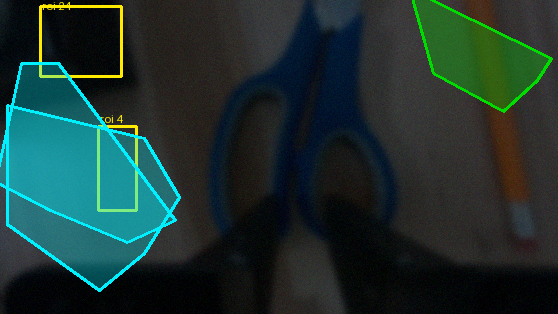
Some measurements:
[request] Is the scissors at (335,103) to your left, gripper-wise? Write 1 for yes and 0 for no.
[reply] 0
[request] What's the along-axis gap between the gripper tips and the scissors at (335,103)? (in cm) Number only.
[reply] 1.5
